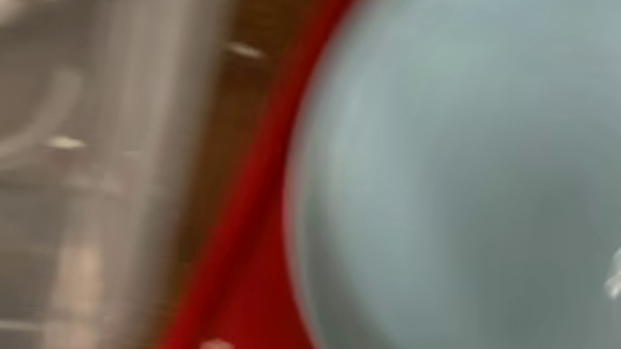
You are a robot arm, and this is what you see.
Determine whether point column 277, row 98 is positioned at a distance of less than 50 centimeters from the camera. Yes.
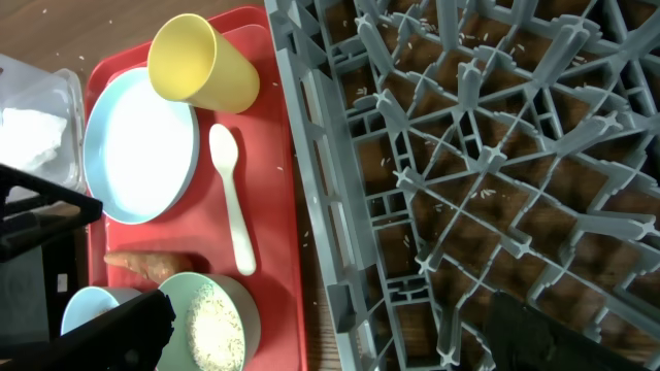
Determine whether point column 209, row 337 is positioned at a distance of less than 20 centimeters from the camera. No.
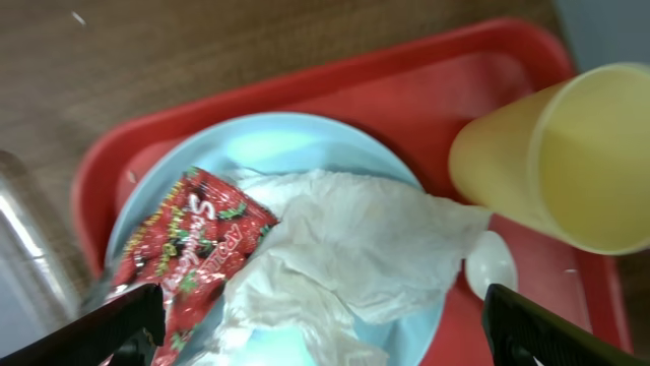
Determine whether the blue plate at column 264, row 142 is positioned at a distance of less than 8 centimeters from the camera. No.
